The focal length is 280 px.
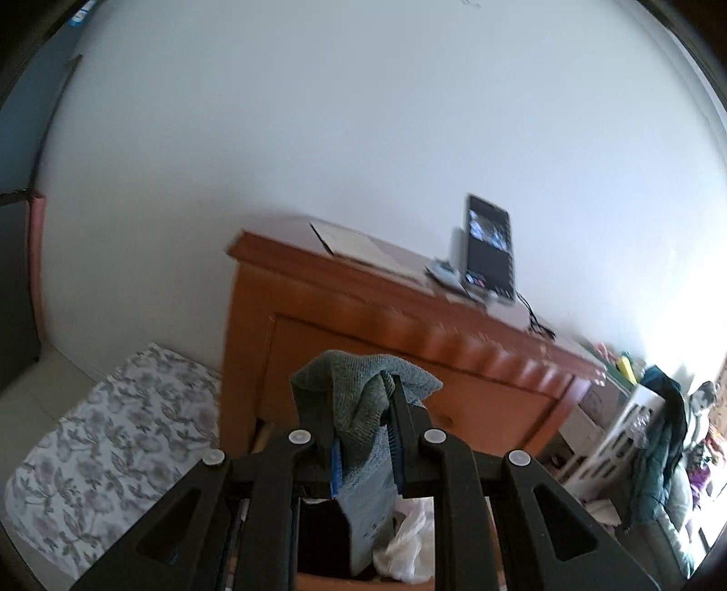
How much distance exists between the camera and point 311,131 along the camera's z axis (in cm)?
53.0

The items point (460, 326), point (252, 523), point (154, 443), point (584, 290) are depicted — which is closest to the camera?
point (252, 523)

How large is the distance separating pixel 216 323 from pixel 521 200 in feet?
2.812

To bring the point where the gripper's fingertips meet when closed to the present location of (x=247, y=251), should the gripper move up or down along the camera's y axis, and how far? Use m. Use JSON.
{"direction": "up", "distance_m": 0.087}

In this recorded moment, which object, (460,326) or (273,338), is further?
(273,338)

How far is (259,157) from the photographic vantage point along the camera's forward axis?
54.9 cm

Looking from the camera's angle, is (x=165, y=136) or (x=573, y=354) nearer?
(x=573, y=354)

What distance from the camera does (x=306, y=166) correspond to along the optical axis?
559 mm

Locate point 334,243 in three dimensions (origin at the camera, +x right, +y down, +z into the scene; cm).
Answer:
(-3.1, -7.7, 30.6)

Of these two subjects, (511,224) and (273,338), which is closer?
(273,338)

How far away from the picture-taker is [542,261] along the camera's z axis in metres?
0.617

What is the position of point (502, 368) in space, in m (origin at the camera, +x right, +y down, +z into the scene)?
(0.160, 0.063, 0.286)

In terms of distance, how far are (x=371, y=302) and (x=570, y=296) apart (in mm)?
727

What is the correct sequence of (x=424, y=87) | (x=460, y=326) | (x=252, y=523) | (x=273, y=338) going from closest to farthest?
(x=252, y=523)
(x=460, y=326)
(x=273, y=338)
(x=424, y=87)

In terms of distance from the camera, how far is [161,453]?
41.3cm

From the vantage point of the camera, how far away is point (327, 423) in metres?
0.089

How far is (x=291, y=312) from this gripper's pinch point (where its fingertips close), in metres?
0.151

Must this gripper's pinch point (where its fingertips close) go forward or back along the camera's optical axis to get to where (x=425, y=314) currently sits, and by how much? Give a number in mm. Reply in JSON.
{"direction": "forward", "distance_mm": 108}

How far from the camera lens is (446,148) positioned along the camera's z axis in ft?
1.765

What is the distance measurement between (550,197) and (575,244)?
0.517 feet

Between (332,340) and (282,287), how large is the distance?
0.238ft

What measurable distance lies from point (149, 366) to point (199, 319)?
0.208m

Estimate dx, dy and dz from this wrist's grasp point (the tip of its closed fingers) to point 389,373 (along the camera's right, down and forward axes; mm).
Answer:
(12, -9, -13)

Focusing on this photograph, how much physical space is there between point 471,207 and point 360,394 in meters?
0.332

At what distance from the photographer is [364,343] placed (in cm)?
27.7

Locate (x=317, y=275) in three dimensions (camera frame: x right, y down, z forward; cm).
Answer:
(-3.7, -3.1, 22.7)

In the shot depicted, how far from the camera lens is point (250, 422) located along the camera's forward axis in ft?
1.024
